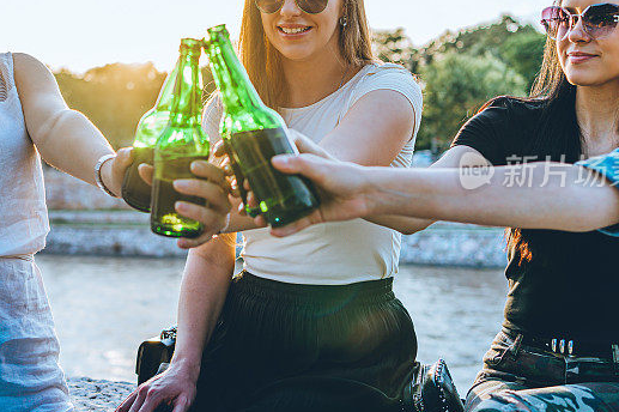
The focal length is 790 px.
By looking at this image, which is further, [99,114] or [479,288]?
[99,114]

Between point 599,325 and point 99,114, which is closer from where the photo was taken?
point 599,325

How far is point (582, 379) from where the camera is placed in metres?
2.37

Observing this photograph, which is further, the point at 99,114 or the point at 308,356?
the point at 99,114

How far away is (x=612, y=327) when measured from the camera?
2444 mm

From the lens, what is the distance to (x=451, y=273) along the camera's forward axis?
21.5m

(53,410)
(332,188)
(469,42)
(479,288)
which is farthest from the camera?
(469,42)

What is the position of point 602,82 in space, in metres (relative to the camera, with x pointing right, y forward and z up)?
(0.97, 2.70, 0.41)

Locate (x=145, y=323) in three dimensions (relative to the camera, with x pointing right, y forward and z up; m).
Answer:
(-2.81, 13.38, -2.02)

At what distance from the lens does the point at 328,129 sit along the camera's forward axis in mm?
2742

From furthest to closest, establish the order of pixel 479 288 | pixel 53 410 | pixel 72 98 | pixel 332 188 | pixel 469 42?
pixel 469 42
pixel 72 98
pixel 479 288
pixel 53 410
pixel 332 188

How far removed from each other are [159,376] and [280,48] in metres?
1.18

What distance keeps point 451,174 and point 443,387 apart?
1.02 meters

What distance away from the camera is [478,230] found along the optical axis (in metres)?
23.8

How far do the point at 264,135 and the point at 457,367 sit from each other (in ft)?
28.8

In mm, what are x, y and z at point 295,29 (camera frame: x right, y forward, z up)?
(-49, 2695, 609)

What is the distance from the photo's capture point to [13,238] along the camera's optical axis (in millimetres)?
2389

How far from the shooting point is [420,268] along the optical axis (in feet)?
74.4

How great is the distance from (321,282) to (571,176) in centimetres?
102

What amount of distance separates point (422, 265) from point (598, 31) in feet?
69.3

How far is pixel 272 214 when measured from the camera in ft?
5.14

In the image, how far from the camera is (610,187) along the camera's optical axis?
68.4 inches

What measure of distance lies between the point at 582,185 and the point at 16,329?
1.67 meters
